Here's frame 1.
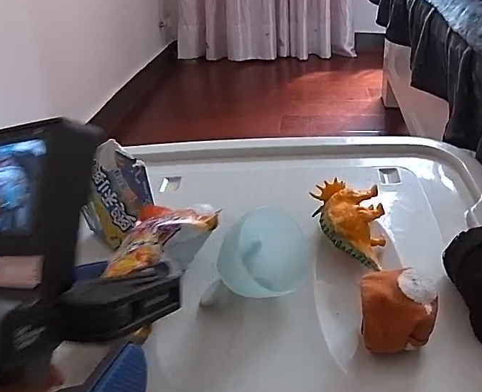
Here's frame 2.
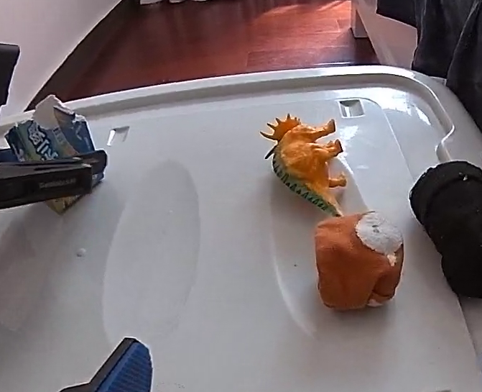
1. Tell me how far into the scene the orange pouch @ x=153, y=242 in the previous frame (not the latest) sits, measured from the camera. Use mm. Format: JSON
{"value_mm": 305}
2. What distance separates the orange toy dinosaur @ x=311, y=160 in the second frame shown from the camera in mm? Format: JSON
{"value_mm": 303}
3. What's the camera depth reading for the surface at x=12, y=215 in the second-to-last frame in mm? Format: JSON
{"value_mm": 176}
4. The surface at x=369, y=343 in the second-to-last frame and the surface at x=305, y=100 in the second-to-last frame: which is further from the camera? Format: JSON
{"value": "surface at x=305, y=100 in the second-to-last frame"}
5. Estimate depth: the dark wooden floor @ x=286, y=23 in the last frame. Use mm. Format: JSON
{"value_mm": 1546}
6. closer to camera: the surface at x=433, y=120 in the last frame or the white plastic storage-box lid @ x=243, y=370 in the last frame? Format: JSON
{"value": "white plastic storage-box lid @ x=243, y=370 in the last frame"}
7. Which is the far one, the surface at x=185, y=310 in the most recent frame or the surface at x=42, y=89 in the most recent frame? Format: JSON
{"value": "surface at x=42, y=89 in the most recent frame"}
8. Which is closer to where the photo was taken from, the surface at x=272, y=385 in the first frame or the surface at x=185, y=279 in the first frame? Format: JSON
{"value": "surface at x=272, y=385 in the first frame"}
